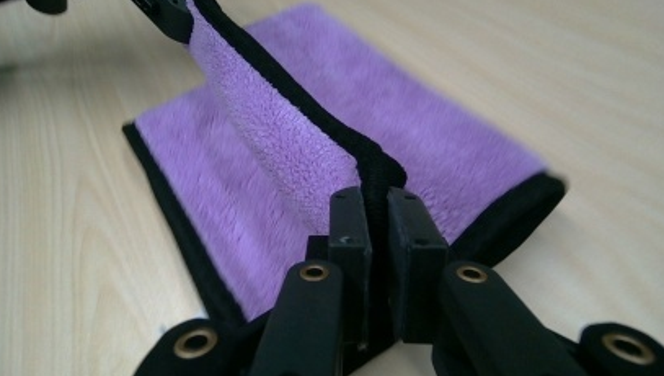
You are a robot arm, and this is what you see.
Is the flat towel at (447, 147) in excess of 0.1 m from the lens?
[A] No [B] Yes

[B]

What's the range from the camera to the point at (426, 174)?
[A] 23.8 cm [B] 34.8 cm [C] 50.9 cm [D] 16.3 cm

[D]

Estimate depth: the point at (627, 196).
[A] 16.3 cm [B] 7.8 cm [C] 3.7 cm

[A]

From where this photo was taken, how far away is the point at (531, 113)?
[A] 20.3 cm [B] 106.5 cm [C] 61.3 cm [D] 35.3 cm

[A]

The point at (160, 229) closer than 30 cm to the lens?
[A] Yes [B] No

[A]

